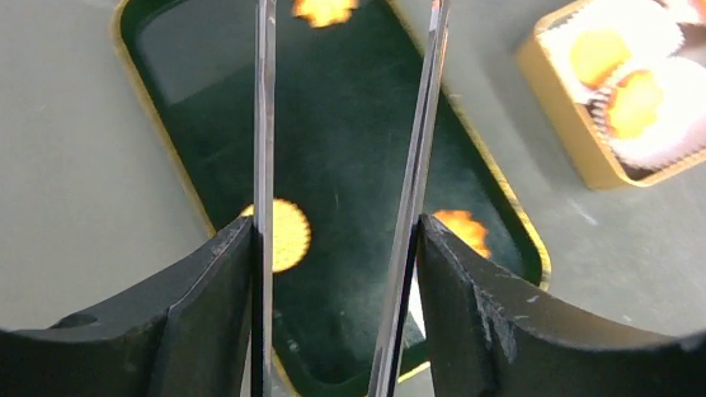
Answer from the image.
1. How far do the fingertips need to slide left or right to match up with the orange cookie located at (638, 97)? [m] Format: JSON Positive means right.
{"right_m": 0.193}
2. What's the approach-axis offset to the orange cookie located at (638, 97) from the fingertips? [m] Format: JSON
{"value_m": 0.156}
